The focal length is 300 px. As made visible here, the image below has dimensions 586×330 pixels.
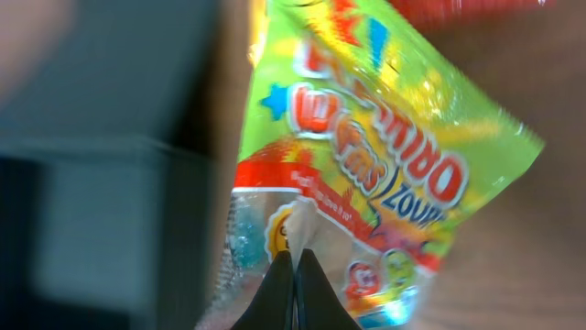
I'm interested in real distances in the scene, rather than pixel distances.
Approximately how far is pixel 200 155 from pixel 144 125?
0.05m

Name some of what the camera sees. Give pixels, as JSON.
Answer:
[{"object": "green bag", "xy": [367, 174]}]

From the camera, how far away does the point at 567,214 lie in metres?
0.21

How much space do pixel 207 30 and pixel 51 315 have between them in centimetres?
32.9

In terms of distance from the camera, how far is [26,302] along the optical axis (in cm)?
28.4

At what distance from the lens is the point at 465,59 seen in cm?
24.1

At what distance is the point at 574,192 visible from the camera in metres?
0.21

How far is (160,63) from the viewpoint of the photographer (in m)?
0.27

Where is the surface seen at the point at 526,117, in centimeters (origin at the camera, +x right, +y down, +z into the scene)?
(18.1, -3.5, 22.6)

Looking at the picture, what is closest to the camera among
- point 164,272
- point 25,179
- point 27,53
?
point 164,272

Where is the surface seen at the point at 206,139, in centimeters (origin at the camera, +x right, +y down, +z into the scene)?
(-7.5, -2.1, 26.7)

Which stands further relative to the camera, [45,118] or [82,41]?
[82,41]

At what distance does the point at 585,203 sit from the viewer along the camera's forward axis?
211 millimetres

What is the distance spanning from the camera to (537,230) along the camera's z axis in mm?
216

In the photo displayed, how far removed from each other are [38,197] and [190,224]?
0.19m

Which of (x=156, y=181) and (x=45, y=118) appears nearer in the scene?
(x=156, y=181)

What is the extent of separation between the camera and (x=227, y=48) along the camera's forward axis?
11.60 inches

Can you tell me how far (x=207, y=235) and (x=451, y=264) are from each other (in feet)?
0.64
